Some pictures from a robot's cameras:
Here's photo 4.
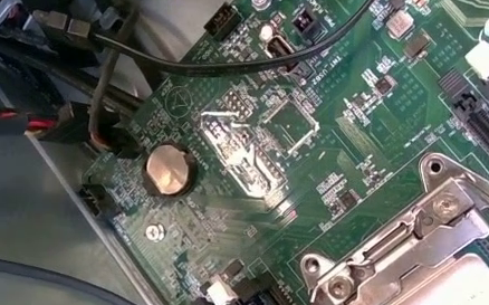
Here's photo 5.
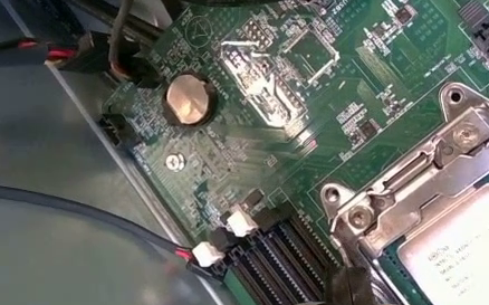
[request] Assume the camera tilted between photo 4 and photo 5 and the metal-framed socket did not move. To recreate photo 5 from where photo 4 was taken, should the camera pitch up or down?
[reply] down
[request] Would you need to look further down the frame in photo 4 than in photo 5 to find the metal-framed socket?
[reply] yes
